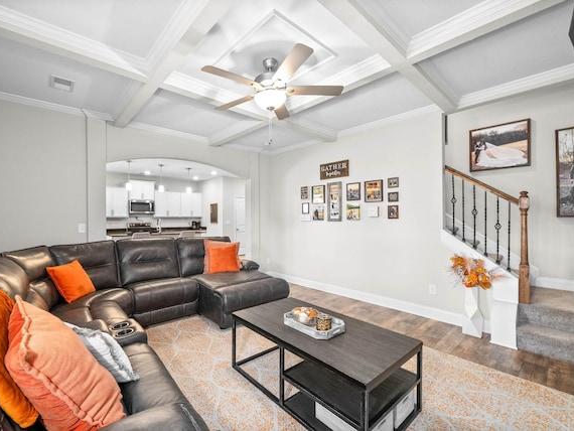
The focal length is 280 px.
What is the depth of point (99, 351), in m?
1.248
